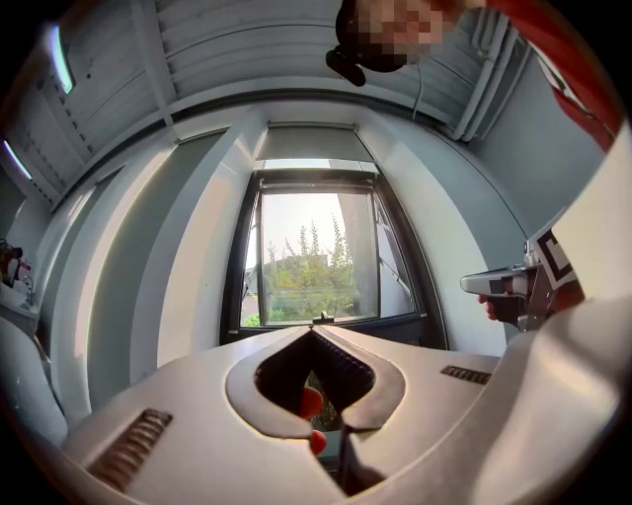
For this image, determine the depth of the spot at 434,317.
43.5 cm
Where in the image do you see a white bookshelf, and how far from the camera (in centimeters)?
I can't spot any white bookshelf.
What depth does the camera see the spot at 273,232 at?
82.0 cm
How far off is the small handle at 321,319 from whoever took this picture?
78.3 cm
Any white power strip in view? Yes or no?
no
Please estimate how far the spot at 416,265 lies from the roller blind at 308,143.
98.1 cm
